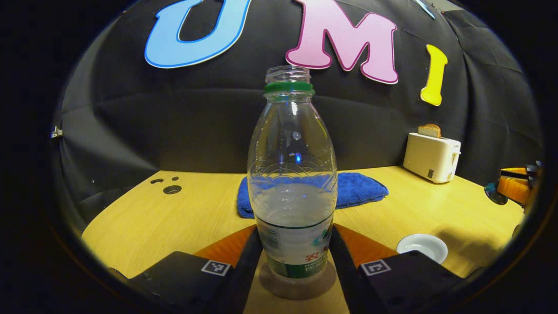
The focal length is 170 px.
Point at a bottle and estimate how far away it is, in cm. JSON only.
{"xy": [292, 166], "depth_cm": 8.4}
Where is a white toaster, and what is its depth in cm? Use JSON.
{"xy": [431, 152], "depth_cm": 39.1}
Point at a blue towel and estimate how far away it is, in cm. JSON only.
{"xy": [360, 190], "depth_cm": 33.7}
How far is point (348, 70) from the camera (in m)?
0.349
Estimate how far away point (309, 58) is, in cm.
32.2
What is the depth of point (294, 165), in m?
0.084
